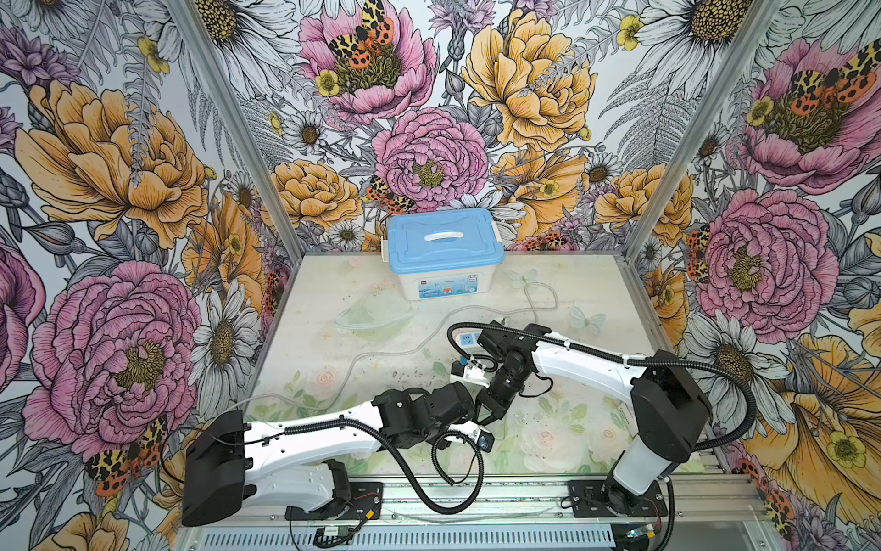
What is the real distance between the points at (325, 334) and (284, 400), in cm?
20.9
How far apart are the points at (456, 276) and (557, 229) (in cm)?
42.9
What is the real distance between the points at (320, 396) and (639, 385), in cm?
75.8
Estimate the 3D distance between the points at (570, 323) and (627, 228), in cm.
43.1
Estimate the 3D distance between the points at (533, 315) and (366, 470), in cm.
62.2
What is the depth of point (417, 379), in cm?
94.3
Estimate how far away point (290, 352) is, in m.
0.982
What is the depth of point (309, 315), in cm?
107.9
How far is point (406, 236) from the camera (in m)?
1.039
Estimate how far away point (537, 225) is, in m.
1.196
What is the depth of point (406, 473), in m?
0.512
